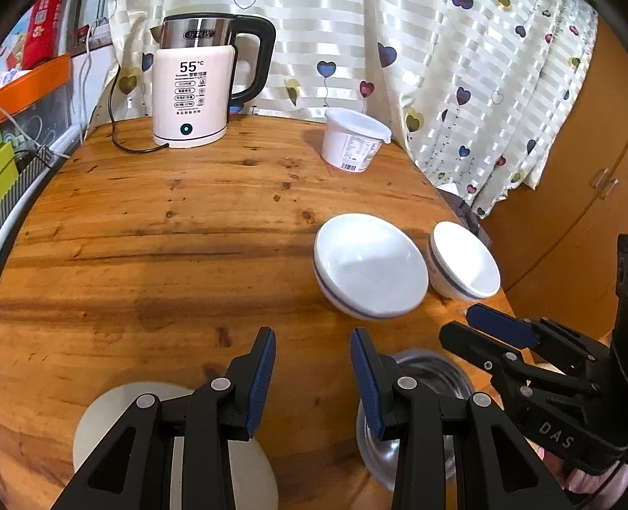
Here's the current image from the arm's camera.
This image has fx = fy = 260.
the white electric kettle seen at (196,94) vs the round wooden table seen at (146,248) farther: The white electric kettle
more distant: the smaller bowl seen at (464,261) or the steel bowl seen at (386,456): The smaller bowl
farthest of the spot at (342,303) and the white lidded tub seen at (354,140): The white lidded tub seen at (354,140)
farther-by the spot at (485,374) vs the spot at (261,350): 14.4 cm
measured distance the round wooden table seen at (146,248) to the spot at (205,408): 23.4 cm
